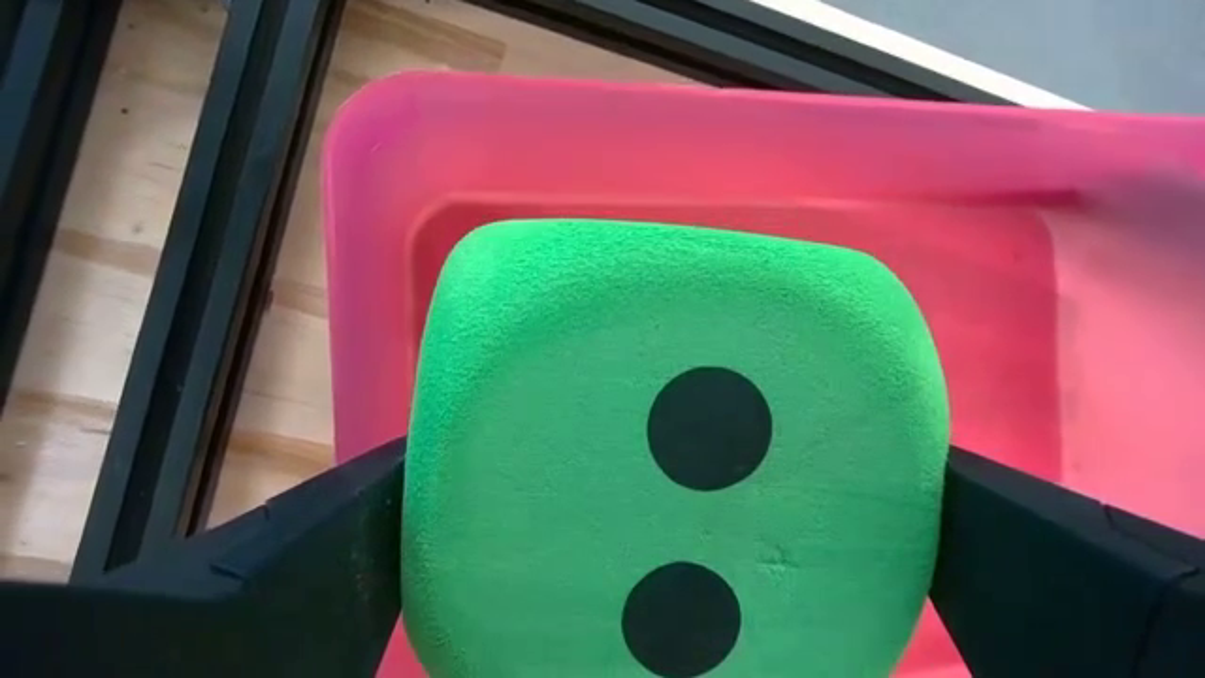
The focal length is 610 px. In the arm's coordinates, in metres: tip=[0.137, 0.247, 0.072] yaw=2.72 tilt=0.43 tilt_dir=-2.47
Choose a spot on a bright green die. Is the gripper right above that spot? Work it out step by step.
Bright green die: at (669, 471)
Where the gripper would land: (663, 451)
Offset right in the image: about -0.007 m
Offset up in the image: about 0.001 m
Image right, in the arm's axes = (cos(yaw), sin(yaw)) = (cos(2.72), sin(2.72)) = (-0.912, 0.409)
Image up, in the arm's axes = (-sin(yaw), cos(yaw)) = (-0.409, -0.912)
Move = offset right * image right + offset up * image up = -0.007 * (-0.912, 0.409) + 0.001 * (-0.409, -0.912) = (0.006, -0.004) m
New position = tip + move = (0.137, 0.247) + (0.006, -0.004) = (0.143, 0.243) m
Length of the move = sqrt(0.006^2 + (-0.004)^2) = 0.007 m
Lined up (within 0.02 m)? 0.007 < 0.02, so yes
